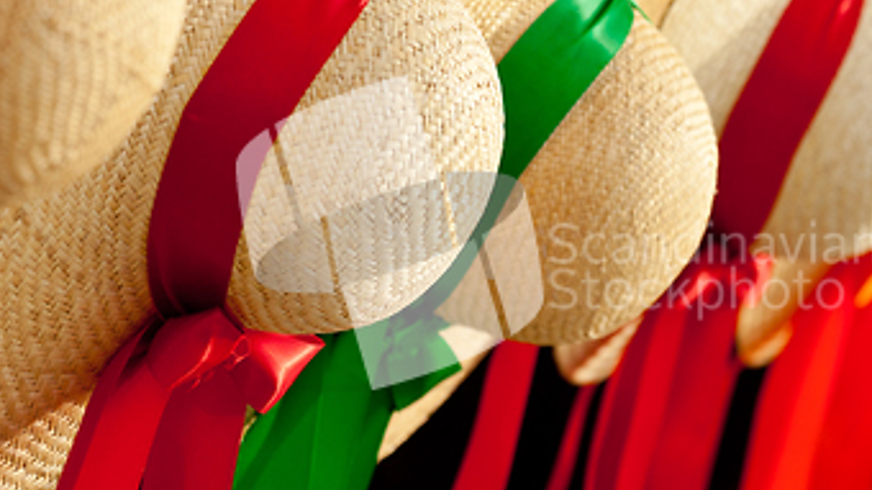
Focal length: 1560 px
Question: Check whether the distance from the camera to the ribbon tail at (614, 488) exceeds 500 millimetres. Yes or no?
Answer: yes

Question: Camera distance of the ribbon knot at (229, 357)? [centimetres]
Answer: 66.0 centimetres

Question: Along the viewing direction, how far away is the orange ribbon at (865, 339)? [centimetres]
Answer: 107.2 centimetres

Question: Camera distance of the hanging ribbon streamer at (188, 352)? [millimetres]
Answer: 645 millimetres

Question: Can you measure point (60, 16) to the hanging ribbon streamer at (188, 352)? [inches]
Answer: 7.0 inches

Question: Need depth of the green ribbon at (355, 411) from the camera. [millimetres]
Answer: 771 millimetres

